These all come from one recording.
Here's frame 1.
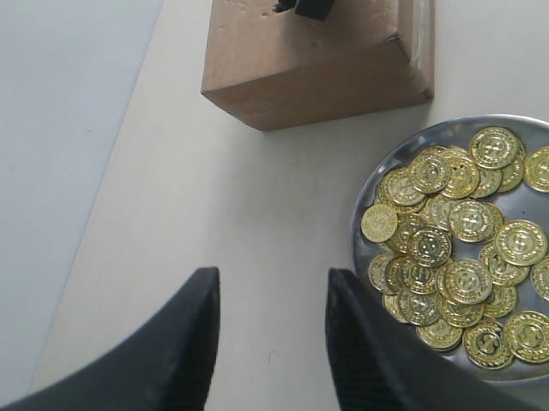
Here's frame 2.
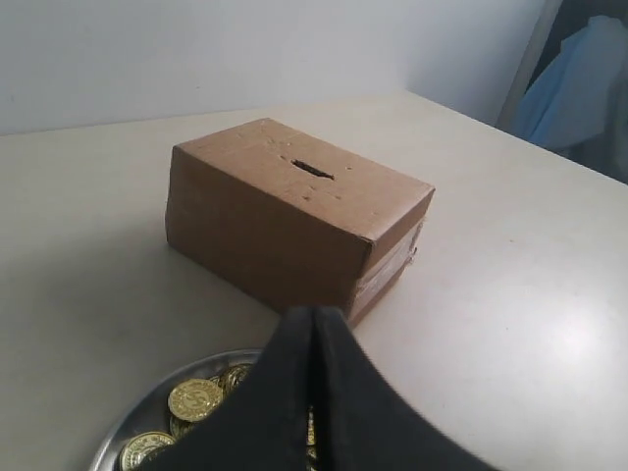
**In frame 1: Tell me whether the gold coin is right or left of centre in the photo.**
right

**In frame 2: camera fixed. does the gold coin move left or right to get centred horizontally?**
right

